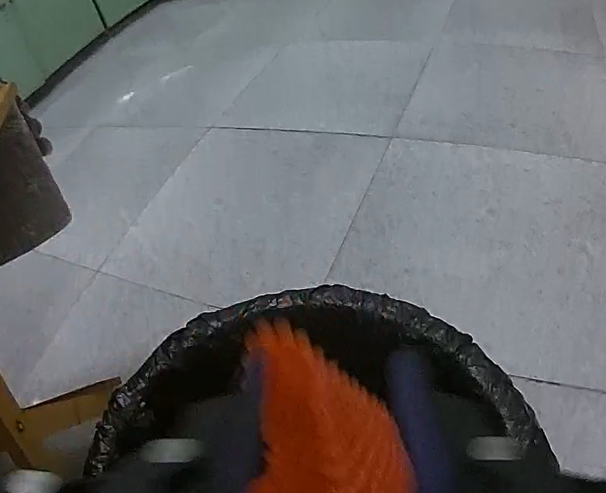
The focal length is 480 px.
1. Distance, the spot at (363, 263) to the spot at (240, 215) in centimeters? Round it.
29cm
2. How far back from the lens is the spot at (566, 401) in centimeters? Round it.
55cm
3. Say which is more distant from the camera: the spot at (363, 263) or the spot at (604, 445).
the spot at (363, 263)
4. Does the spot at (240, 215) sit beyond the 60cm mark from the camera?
yes
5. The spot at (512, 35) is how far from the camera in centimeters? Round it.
121cm
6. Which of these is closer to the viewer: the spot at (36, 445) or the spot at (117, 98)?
the spot at (36, 445)
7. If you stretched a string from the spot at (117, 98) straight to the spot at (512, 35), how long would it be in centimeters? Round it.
133cm
